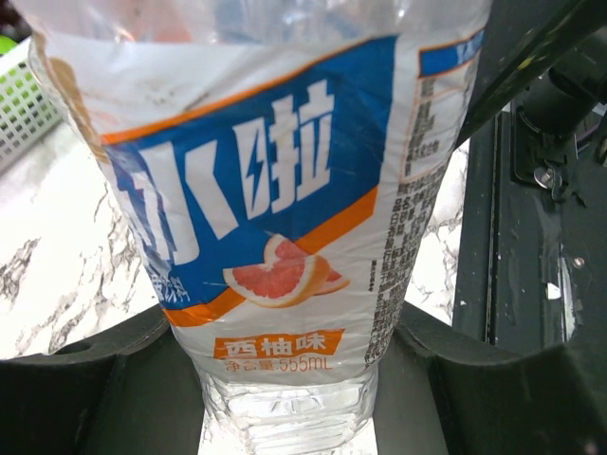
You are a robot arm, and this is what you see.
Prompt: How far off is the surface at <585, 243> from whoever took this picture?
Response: ~36.5 centimeters

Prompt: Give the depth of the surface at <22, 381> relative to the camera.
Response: ~4.6 centimeters

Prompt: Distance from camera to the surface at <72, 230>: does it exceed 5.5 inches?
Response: yep

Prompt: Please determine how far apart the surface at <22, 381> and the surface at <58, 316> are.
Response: ~31.1 centimeters

